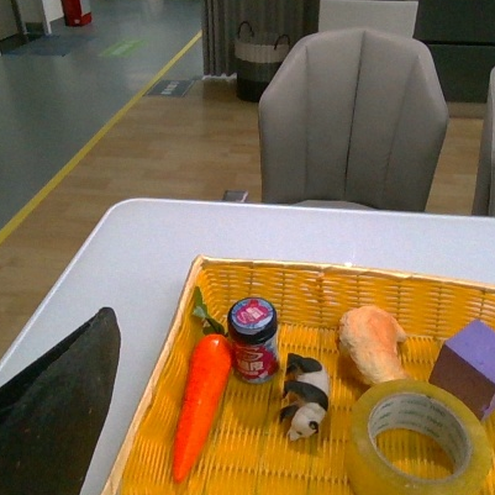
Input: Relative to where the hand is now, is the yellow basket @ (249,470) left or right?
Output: Left.
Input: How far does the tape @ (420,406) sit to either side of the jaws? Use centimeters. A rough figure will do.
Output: 12 cm right.
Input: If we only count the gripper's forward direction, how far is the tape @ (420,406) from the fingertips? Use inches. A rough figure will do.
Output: 8 in.
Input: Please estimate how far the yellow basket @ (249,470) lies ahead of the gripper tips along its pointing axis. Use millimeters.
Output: 176 mm.
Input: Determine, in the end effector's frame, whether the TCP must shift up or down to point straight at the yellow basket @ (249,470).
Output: Down.
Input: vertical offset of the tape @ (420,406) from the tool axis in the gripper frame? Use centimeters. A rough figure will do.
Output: 28 cm down.
